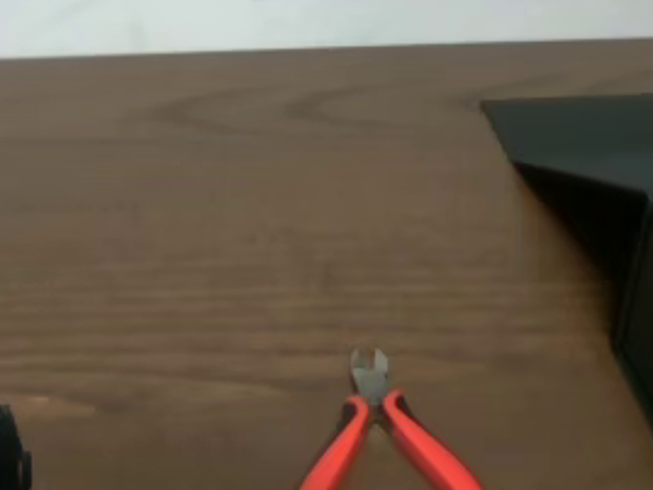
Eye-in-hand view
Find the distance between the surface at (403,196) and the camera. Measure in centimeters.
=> In this image, the depth of the surface at (403,196) is roughly 44.7 centimeters.
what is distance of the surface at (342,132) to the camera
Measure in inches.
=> Looking through the camera, the surface at (342,132) is about 19.9 inches away.
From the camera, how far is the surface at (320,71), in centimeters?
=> Looking through the camera, the surface at (320,71) is about 58.1 centimeters away.
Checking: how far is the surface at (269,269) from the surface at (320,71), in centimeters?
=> The distance of the surface at (269,269) from the surface at (320,71) is about 23.2 centimeters.
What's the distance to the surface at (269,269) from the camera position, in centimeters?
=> The camera sees the surface at (269,269) at a depth of 39.7 centimeters.
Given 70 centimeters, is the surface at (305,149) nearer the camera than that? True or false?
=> True
